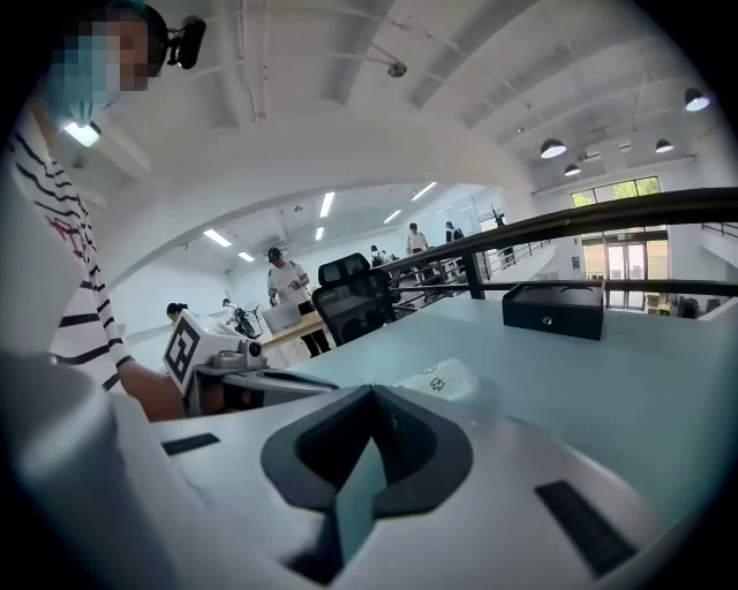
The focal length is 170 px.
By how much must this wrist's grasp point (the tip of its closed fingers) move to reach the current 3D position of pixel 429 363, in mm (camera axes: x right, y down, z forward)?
(147, 103, 289)

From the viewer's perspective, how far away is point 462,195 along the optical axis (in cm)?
433.6

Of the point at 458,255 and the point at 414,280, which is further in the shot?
the point at 414,280

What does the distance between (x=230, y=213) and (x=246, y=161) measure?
2.265 feet

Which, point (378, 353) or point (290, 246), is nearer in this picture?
point (378, 353)

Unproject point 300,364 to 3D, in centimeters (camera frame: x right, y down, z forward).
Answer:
(-27.6, 25.5, 62.7)

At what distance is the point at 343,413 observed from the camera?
7.4 cm

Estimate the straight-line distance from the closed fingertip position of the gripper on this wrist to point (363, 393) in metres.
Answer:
0.013

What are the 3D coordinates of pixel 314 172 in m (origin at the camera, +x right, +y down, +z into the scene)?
(-0.726, -1.613, 1.874)

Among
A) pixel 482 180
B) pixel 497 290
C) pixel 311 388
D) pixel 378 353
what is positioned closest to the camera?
pixel 311 388

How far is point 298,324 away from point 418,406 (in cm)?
176.1

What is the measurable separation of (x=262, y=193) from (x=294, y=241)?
124.74 inches

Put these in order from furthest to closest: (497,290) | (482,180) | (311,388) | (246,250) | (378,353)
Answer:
(246,250) > (482,180) > (497,290) > (378,353) > (311,388)

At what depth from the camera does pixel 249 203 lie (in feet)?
5.321

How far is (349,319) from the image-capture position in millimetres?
1150

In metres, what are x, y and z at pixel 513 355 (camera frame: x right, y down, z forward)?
(0.298, 0.118, 0.297)

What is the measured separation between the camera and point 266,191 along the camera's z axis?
5.527ft

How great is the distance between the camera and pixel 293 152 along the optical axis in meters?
1.735

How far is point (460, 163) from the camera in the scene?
9.028 feet

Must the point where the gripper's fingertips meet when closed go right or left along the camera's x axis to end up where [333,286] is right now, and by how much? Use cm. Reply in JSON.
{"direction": "left", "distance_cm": 24.6}

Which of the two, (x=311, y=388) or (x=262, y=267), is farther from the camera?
(x=262, y=267)

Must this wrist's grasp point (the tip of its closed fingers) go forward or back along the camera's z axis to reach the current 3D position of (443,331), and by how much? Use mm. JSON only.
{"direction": "forward", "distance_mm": 423}

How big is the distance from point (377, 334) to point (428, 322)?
0.206 m

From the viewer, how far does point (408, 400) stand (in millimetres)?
80

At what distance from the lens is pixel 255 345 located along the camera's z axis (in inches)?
7.09

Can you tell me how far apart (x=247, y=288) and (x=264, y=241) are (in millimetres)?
1540

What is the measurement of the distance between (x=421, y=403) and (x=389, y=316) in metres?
1.100
